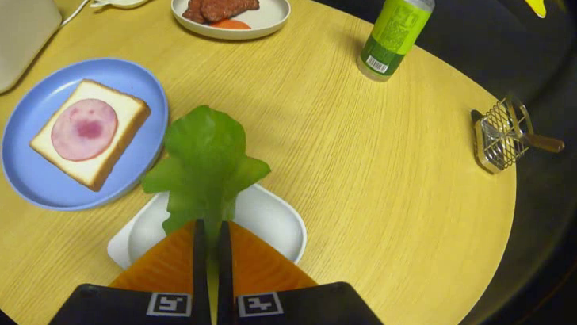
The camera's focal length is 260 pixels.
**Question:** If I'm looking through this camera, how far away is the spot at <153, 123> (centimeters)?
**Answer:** 23.0 centimeters.

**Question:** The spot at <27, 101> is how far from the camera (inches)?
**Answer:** 6.8 inches.

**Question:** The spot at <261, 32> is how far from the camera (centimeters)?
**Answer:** 31.8 centimeters.

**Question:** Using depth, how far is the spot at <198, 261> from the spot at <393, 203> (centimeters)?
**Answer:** 22.1 centimeters.

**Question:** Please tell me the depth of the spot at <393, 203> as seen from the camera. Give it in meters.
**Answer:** 0.265 meters.

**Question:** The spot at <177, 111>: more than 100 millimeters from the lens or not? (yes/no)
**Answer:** Yes.

